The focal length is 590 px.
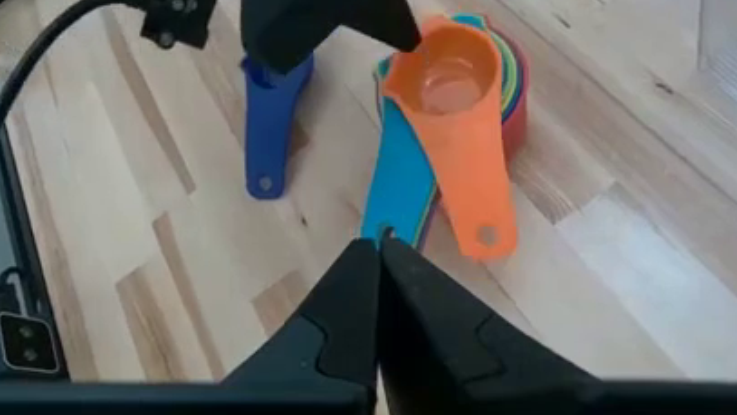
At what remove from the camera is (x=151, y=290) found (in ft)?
1.348

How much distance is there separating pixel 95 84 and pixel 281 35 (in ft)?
1.232

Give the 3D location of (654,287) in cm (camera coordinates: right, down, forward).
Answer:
(14.5, 4.0, 31.4)

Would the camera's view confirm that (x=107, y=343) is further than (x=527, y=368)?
Yes

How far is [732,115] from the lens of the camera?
332mm

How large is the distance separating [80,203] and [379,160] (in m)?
0.283

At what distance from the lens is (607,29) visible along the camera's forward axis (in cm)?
37.4

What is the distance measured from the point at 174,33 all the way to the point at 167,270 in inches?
7.78

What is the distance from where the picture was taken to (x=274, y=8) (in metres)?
0.206

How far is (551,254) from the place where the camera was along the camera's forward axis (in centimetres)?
33.6

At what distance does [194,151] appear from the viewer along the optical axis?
0.446 metres

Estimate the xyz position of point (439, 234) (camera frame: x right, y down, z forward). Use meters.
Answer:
(0.042, 0.016, 0.361)

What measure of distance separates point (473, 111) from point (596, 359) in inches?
5.50

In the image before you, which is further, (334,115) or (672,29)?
(334,115)

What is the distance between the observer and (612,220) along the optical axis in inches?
13.10

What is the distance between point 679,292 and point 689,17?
0.170 m

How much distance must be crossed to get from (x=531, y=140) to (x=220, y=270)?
0.723 feet

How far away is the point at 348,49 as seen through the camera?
0.434 meters

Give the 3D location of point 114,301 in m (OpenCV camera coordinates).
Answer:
(-0.184, 0.068, 0.417)

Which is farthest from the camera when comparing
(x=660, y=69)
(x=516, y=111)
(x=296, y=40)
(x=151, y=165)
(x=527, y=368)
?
(x=151, y=165)

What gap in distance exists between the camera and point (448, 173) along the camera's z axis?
29.8 centimetres

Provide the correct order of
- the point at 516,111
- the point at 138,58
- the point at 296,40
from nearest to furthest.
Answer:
the point at 296,40 → the point at 516,111 → the point at 138,58
